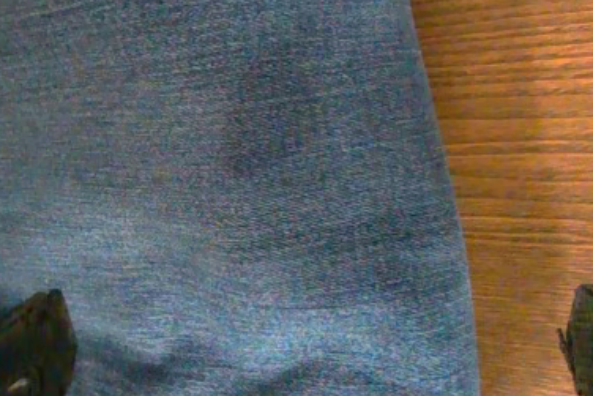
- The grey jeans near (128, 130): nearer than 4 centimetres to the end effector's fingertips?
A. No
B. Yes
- A. No
